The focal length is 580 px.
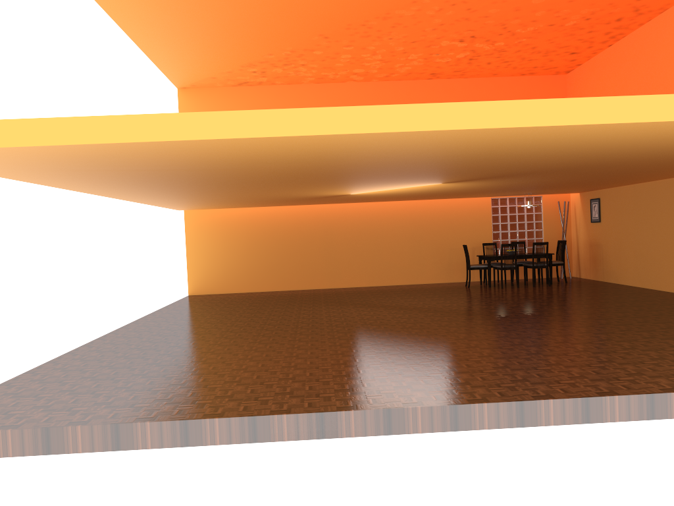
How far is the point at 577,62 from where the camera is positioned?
11.2 m

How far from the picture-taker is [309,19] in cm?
836

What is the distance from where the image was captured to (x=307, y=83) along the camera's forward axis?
11.8m

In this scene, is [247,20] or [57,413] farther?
[247,20]

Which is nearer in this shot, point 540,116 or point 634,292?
point 540,116

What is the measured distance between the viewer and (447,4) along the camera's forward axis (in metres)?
8.05

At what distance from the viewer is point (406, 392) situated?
4.00 meters

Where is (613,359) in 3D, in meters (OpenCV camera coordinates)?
(2.22, 0.85, 4.69)

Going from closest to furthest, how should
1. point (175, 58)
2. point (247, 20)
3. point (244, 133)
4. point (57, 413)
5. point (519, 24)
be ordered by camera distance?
point (244, 133)
point (57, 413)
point (247, 20)
point (519, 24)
point (175, 58)

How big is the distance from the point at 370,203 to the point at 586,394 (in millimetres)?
8522

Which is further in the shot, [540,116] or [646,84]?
[646,84]

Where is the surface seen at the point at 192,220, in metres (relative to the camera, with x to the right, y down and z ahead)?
(-2.94, -0.66, 11.89)

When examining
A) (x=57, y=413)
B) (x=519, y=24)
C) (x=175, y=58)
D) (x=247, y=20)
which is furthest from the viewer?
(x=175, y=58)

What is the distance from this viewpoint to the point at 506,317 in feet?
23.4

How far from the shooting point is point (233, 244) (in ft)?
39.1

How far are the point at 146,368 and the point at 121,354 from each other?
2.89 feet

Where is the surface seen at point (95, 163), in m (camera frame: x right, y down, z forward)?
(-1.81, -0.67, 4.39)

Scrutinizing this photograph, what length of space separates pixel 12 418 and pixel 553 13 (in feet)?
27.8

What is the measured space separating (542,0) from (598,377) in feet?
19.4

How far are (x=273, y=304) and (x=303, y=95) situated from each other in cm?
467

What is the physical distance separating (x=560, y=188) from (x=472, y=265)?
6.90 ft

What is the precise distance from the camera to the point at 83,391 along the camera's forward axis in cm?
442

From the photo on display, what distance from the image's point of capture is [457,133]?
3.76 m
